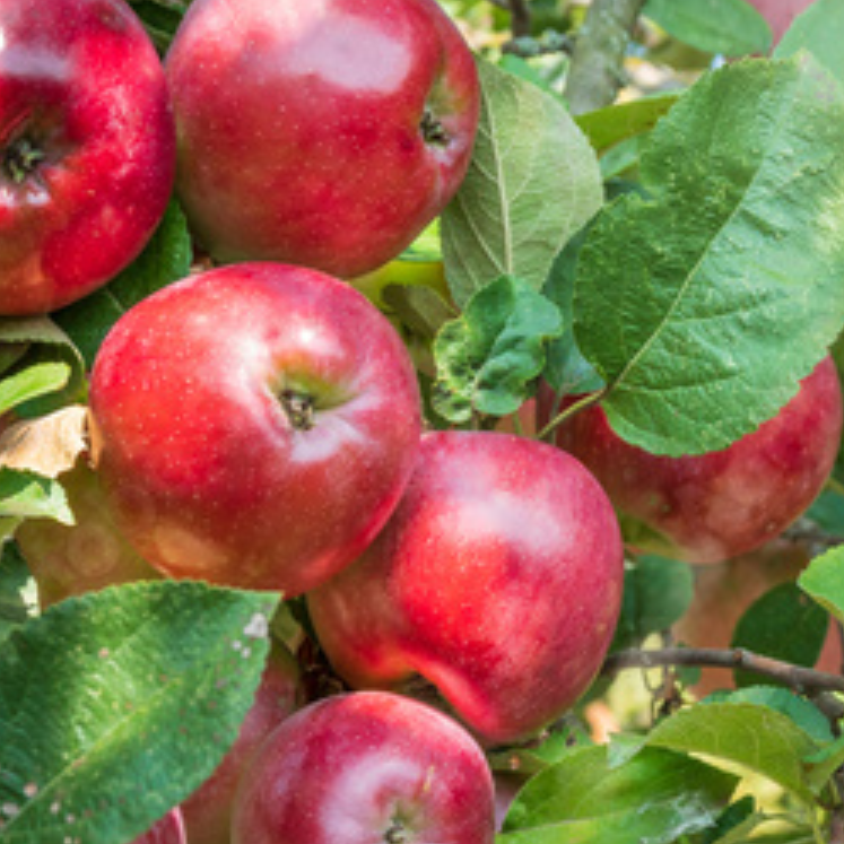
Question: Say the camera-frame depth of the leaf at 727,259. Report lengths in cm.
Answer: Approx. 48.8 cm.

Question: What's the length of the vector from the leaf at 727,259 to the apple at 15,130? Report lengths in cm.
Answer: Approx. 15.2 cm.

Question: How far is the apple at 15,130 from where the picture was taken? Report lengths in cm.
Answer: Approx. 47.4 cm.

